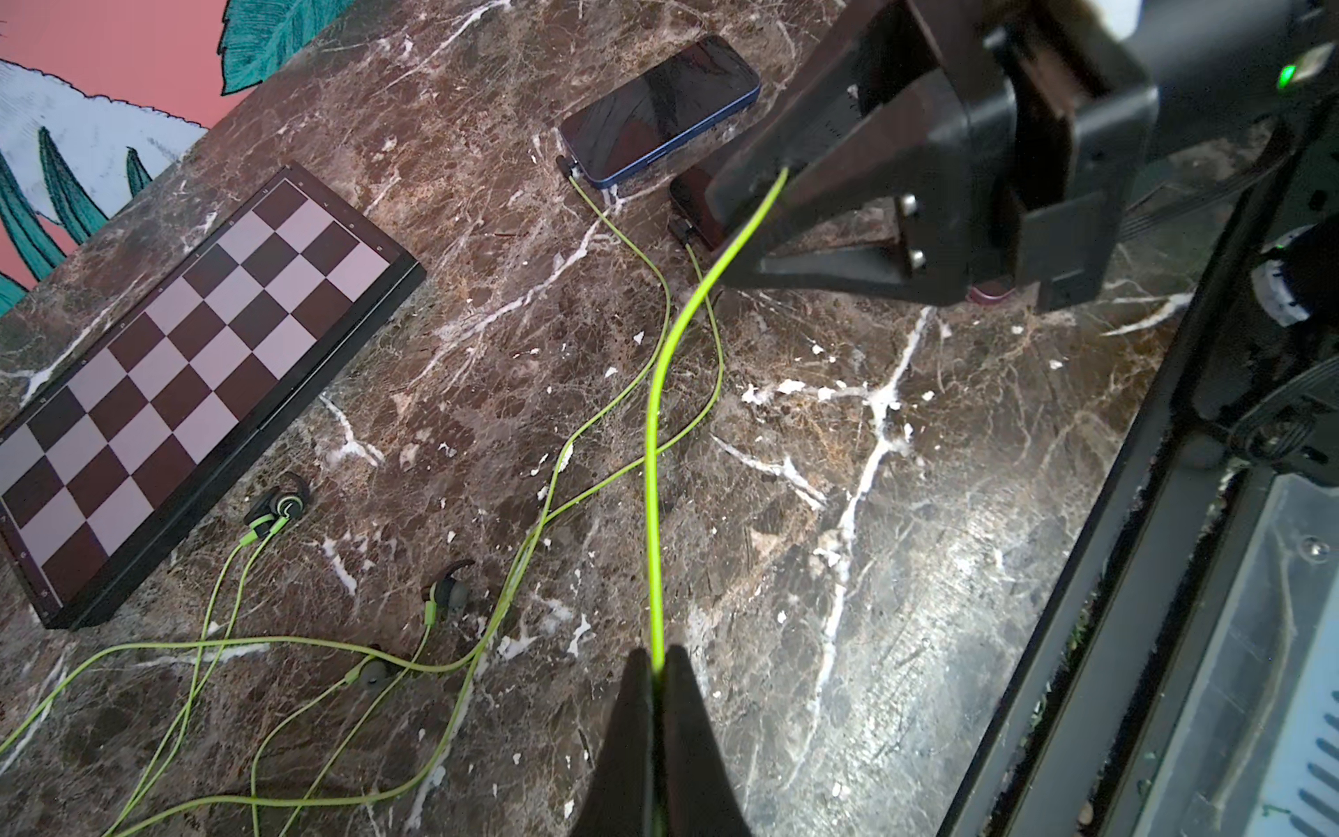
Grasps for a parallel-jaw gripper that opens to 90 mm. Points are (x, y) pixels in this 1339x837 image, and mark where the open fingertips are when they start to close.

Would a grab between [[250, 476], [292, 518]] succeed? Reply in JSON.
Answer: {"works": false, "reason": "finger_hits_object"}

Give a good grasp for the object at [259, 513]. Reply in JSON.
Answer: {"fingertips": [[248, 484], [321, 549]]}

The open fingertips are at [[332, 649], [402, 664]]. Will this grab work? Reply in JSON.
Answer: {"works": false, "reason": "finger_hits_object"}

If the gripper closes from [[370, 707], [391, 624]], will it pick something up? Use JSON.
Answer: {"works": true}

